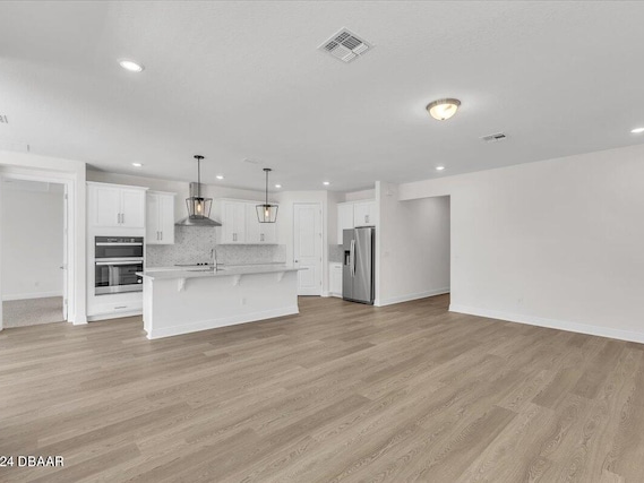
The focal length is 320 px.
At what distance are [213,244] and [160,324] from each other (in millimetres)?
3070

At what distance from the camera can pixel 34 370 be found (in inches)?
135

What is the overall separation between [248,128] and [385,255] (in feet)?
13.9

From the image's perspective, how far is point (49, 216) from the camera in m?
8.09

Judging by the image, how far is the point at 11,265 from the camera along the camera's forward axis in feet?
25.1

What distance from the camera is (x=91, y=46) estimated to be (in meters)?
2.21

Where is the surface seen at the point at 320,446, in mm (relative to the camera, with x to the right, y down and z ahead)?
(-3, 1359, 2107)

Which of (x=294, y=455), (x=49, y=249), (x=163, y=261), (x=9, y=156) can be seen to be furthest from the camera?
(x=49, y=249)

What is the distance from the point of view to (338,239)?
8.32 metres

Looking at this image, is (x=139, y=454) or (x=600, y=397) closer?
(x=139, y=454)

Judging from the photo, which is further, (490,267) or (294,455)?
(490,267)

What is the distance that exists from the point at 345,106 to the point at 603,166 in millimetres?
4080

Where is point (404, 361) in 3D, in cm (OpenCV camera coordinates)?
(95, 136, 357)

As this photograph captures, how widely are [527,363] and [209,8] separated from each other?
14.1 feet

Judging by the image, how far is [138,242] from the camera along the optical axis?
5929 millimetres

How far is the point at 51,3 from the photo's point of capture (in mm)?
1835

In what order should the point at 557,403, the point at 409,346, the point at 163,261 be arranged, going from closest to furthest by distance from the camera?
the point at 557,403
the point at 409,346
the point at 163,261

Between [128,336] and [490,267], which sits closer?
[128,336]

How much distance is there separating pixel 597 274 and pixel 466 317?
2.03 m

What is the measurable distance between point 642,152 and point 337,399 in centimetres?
512

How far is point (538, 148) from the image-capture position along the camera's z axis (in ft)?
14.3

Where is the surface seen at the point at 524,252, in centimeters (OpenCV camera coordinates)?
(343, 19, 524)

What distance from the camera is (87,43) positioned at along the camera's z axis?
7.11 feet
